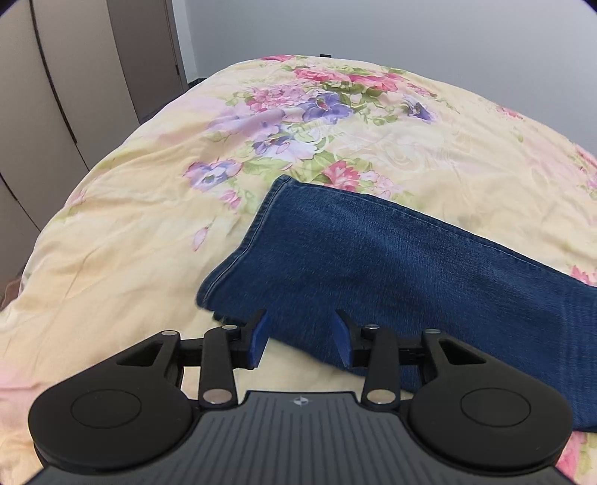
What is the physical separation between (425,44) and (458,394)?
1902 millimetres

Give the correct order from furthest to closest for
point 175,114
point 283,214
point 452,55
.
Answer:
point 452,55
point 175,114
point 283,214

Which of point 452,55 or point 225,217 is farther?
point 452,55

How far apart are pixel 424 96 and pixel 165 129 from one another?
549 millimetres

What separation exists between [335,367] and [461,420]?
155 millimetres

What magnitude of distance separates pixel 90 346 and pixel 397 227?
0.307 meters

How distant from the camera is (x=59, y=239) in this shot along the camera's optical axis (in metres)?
0.241

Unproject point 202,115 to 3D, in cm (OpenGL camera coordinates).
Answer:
(-16.2, 22.2, -40.7)

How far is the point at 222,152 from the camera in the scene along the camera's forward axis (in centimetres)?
36.2

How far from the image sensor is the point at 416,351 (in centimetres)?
9.0

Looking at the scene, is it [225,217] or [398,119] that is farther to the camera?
[398,119]

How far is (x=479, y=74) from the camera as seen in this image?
3.916ft

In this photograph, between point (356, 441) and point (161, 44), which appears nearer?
point (356, 441)

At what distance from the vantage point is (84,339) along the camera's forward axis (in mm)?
182

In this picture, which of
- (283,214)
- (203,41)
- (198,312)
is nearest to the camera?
(198,312)

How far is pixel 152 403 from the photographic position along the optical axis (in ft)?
0.173

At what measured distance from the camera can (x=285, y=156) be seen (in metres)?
0.356

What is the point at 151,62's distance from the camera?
5.447ft

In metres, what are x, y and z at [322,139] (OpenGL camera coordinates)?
(0.033, 0.158, -0.380)

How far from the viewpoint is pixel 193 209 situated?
29.2cm

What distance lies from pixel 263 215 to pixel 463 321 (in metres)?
0.211

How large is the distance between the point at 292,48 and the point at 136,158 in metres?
1.911

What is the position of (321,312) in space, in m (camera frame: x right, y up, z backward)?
(0.017, -0.049, -0.214)
